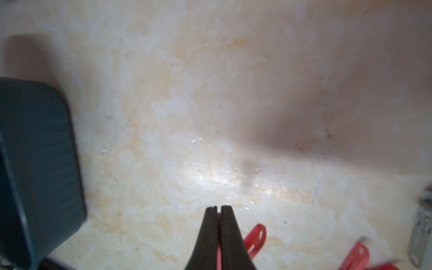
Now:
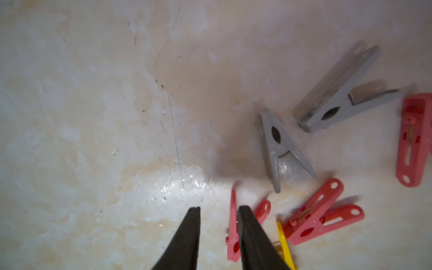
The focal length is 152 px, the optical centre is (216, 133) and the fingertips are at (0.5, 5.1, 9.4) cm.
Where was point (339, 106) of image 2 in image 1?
out of view
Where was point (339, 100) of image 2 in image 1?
out of view
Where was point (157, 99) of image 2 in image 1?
[319, 144]
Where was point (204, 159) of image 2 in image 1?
[341, 207]
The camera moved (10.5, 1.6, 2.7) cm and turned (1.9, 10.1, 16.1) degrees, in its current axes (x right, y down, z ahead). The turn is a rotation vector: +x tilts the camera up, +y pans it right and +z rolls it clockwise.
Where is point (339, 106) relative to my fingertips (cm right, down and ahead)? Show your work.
Match in image 1: out of view, so can't triangulate
Estimated depth ≈ 9.4 cm
Right of the camera = (x − centre x) × depth / focal length = (339 − 216) × 9.4 / 152 = 7.6 cm
Down from the camera = (y − centre y) × depth / focal length = (106 − 133) × 9.4 / 152 = -1.7 cm
From the fingertips = (right, down, depth) − fingertips = (7.6, -1.7, 9.4) − (0.5, 5.1, 9.4) = (7.1, -6.8, 0.0) cm
Between the fingers? no
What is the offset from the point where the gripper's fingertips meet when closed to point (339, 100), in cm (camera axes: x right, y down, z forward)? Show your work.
Match in image 1: out of view, so can't triangulate
Estimated depth ≈ 9.3 cm
Right of the camera = (x − centre x) × depth / focal length = (339 − 216) × 9.3 / 152 = 7.5 cm
Down from the camera = (y − centre y) × depth / focal length = (100 − 133) × 9.3 / 152 = -2.0 cm
From the fingertips = (right, down, depth) − fingertips = (7.5, -2.0, 9.3) − (0.5, 5.1, 9.4) = (7.0, -7.1, -0.1) cm
Between the fingers? no
